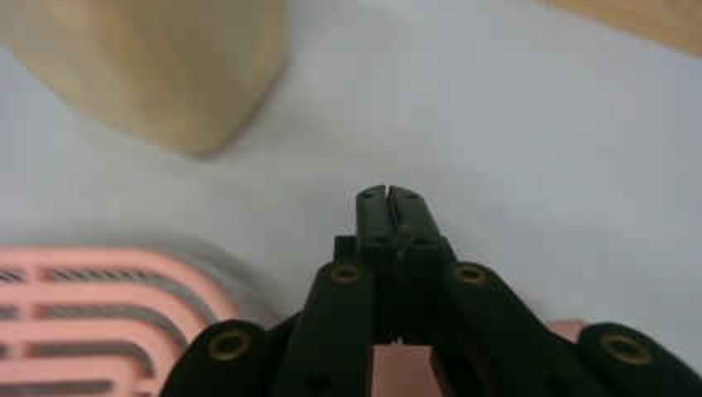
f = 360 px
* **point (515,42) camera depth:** 20 cm.
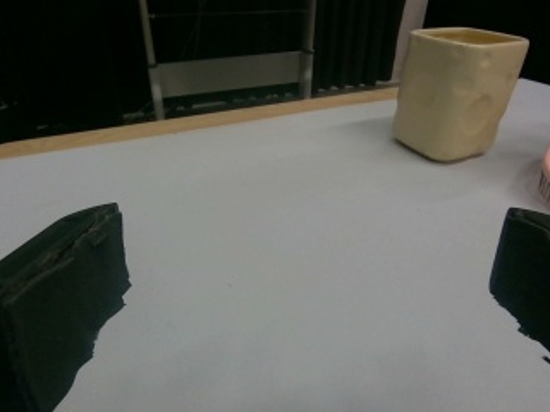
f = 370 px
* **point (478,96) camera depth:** 33 cm.
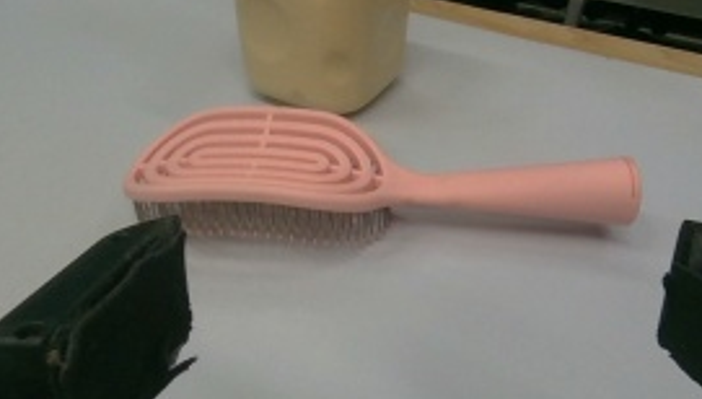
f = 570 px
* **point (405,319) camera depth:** 22 cm.
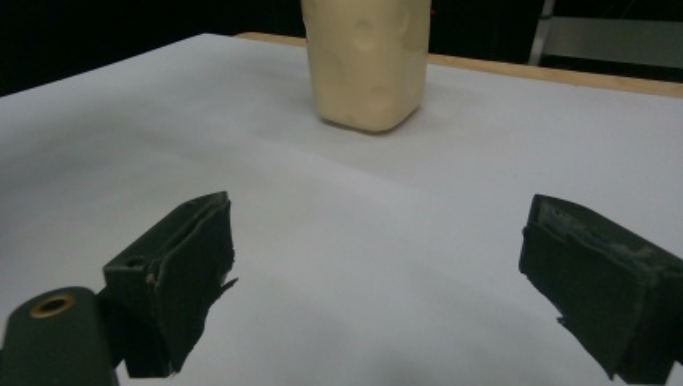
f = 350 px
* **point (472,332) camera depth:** 16 cm.
